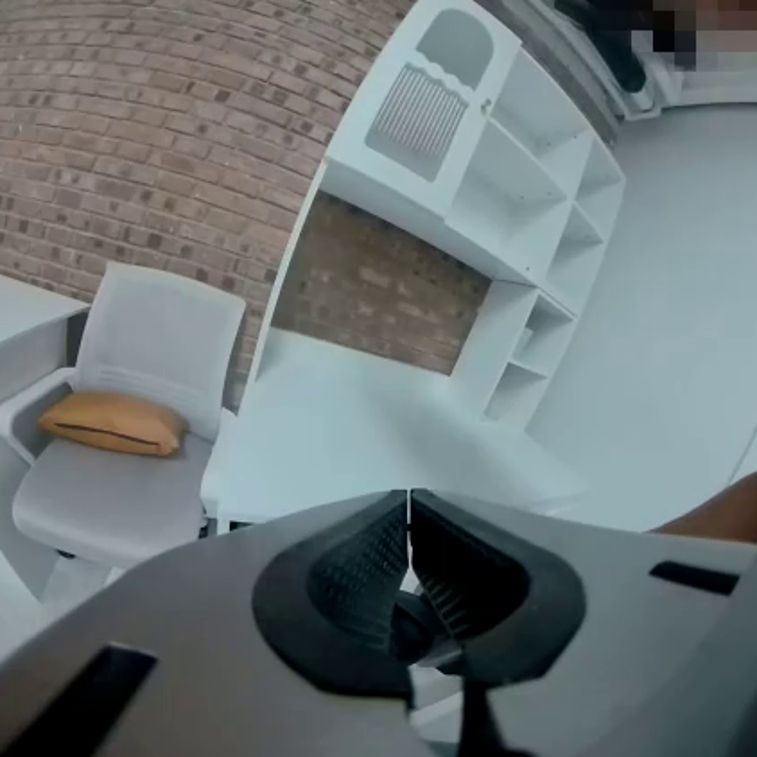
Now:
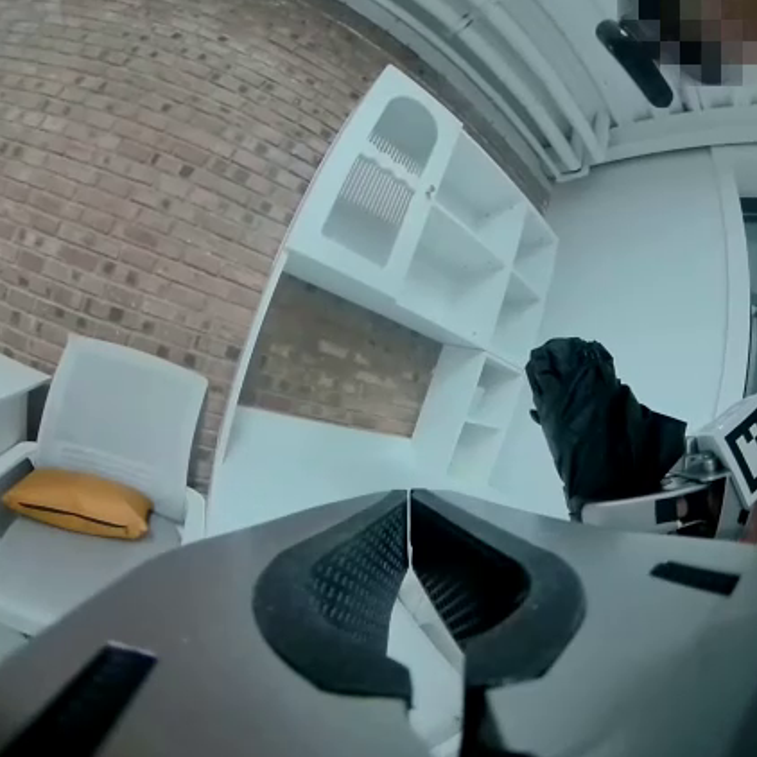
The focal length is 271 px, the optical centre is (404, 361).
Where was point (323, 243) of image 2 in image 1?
[366, 152]
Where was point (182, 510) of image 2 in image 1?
[215, 430]
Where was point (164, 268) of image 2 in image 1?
[202, 192]
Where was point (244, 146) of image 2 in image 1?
[283, 67]
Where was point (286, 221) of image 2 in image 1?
[327, 140]
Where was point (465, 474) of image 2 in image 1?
[502, 420]
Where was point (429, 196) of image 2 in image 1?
[484, 110]
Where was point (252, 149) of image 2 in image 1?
[290, 70]
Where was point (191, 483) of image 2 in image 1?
[226, 405]
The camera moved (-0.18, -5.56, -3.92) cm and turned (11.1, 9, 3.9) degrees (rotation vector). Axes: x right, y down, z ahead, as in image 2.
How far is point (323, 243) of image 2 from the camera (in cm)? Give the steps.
Match in image 1: (366, 152)
Lens distortion: too large to triangulate
Estimated depth ≈ 55.7 cm
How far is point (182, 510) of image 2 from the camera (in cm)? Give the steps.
Match in image 1: (215, 430)
Lens distortion: too large to triangulate
Estimated depth ≈ 59.1 cm
